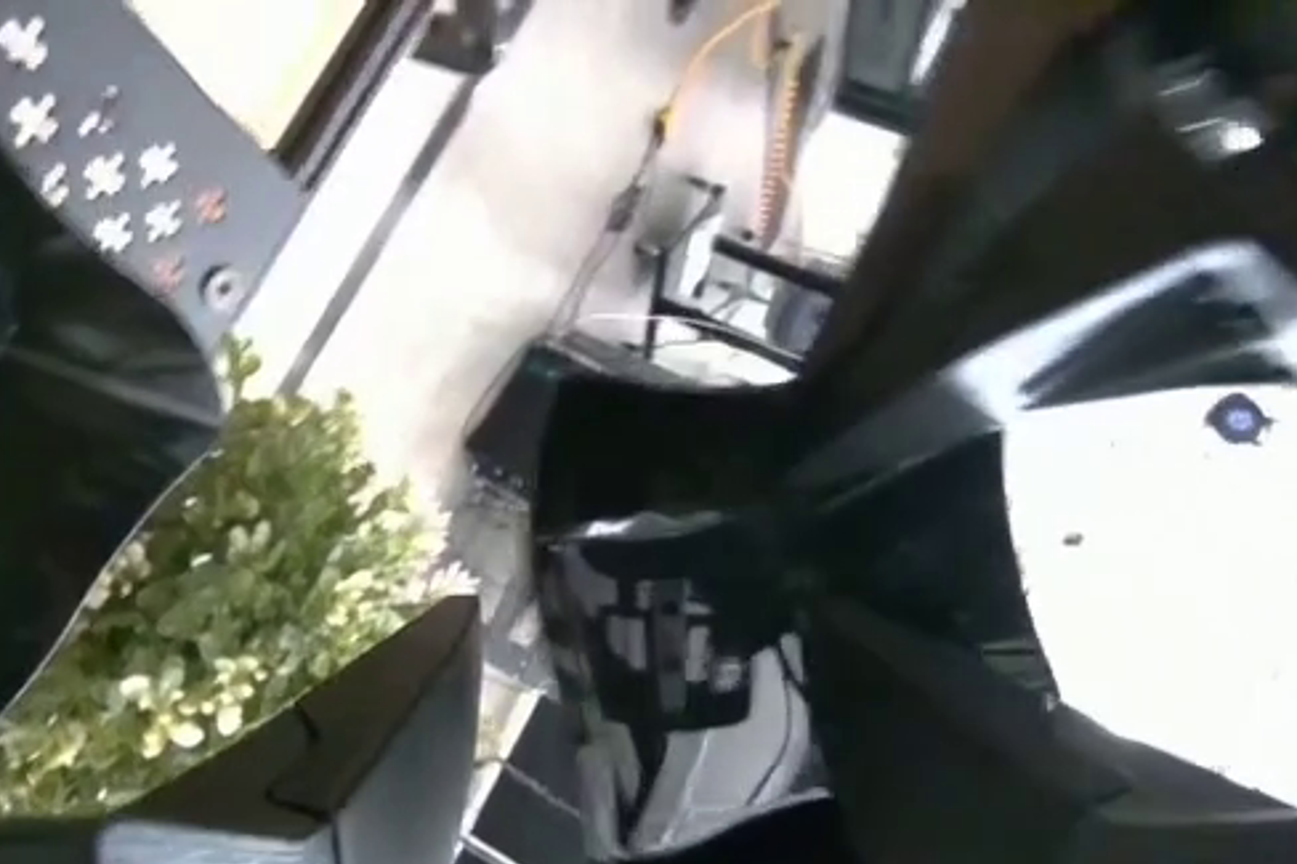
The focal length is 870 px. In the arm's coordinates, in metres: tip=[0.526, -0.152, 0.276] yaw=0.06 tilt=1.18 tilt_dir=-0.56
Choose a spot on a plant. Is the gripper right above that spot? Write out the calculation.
Plant: pixel (213, 626)
Going straight down, the gripper lands at: (13, 341)
Gap right in the image ≈ -0.001 m
Gap up in the image ≈ -0.098 m
Image right, in the arm's axes = (cos(yaw), sin(yaw)) = (cos(0.06), sin(0.06)) = (0.998, 0.060)
Image up, in the arm's axes = (-sin(yaw), cos(yaw)) = (-0.060, 0.998)
Move = gap right × image right + gap up × image up = -0.001 × (0.998, 0.060) + (-0.098) × (-0.060, 0.998) = (0.005, -0.098) m
Goal = tip + move = (0.526, -0.152) + (0.005, -0.098) = (0.531, -0.250) m
Distance to move = √(0.005² + (-0.098)²) = 0.098 m
Lined up (within 0.02 m)? 0.098 ≥ 0.02, so no
